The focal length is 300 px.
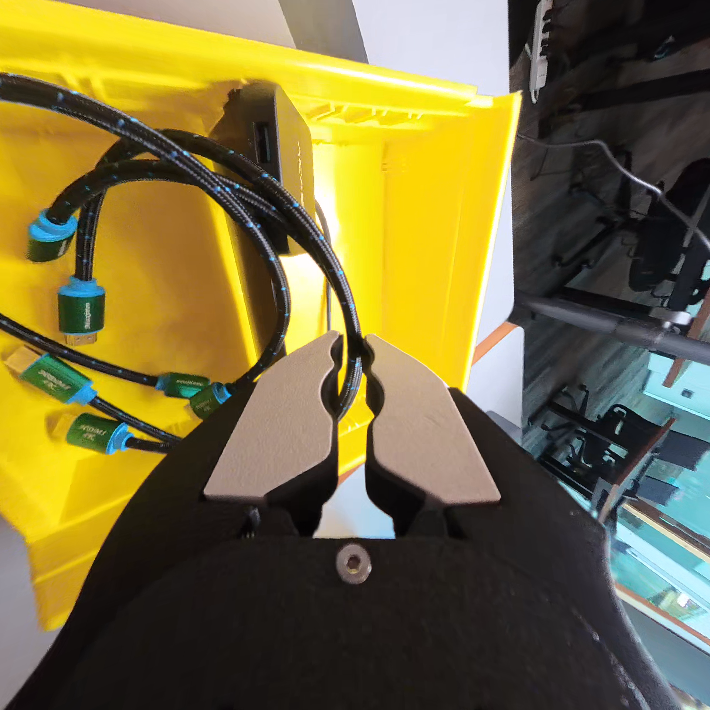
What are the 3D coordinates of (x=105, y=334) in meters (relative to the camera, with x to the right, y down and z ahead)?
(-0.154, -0.013, 0.184)

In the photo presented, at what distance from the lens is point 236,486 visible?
0.065 meters

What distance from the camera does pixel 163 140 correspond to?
0.298ft

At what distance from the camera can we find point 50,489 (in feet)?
0.563

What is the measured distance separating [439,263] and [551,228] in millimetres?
1896

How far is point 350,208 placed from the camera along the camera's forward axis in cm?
23.7

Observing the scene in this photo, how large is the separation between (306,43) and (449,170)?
11.5cm

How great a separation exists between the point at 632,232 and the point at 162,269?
2047 mm

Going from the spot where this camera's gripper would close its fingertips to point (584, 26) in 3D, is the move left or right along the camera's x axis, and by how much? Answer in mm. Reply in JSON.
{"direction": "right", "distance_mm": 915}

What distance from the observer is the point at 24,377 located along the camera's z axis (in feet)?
0.528

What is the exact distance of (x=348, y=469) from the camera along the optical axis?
0.208 meters

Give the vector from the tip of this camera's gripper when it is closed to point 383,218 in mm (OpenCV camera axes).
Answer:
(25, -109, 112)

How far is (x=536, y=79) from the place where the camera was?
3.615 ft

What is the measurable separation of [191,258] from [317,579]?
0.663 ft

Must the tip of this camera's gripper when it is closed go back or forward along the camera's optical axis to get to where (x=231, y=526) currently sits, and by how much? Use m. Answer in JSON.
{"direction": "back", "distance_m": 0.086}

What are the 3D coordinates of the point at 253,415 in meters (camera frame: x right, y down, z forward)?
(-0.028, 0.017, 0.083)

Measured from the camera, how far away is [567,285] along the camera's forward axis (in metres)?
2.037

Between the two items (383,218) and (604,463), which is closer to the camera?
(383,218)

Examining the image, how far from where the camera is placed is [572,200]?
1.661m

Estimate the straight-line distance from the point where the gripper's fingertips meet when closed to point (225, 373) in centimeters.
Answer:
14.0

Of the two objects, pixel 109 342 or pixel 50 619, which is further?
pixel 109 342

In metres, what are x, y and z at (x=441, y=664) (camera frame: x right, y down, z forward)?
(0.012, 0.041, 0.040)

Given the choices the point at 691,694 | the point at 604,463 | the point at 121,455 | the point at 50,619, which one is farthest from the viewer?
the point at 604,463

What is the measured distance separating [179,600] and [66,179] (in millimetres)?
202

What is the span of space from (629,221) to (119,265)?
2.162 metres

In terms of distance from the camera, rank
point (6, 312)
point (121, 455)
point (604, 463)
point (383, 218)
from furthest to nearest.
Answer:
point (604, 463), point (383, 218), point (121, 455), point (6, 312)

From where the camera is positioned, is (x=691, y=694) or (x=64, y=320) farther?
(x=691, y=694)
